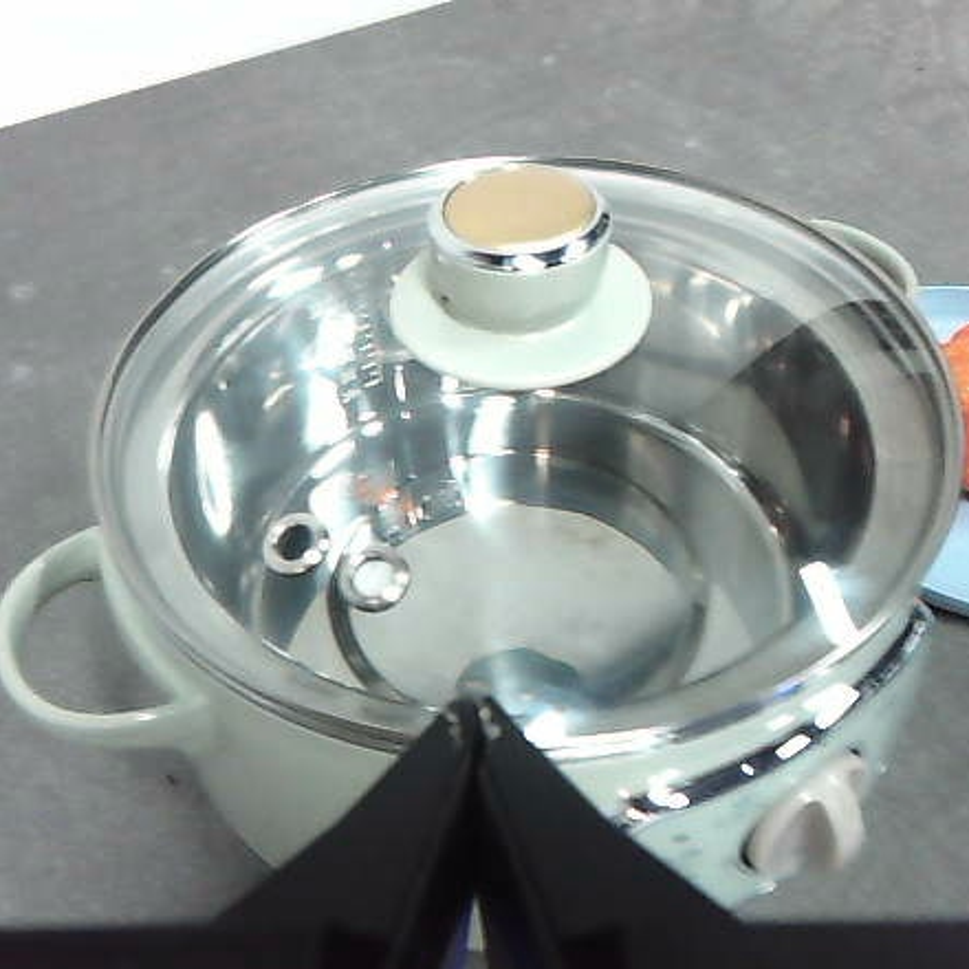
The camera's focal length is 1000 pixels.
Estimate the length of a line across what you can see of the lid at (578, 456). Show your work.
Actual size ≈ 23.4 cm
Edges: (97, 434), (957, 475)
Size in the image = √((957 − 97)² + (475 − 434)²) = 861 px
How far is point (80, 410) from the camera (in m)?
0.50
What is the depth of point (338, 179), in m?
0.63
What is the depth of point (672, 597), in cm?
33.7
